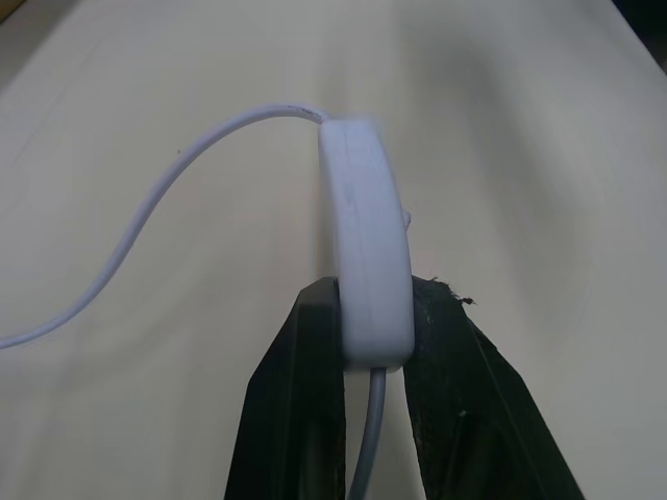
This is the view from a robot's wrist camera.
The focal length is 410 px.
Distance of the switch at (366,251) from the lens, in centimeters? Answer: about 7.5 cm
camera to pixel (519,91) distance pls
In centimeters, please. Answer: about 22.5 cm
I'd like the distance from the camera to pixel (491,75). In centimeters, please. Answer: about 23.6 cm
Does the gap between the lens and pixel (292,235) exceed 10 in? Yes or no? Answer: no
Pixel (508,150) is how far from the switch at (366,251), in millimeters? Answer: about 158 mm
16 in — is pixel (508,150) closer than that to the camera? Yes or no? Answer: yes
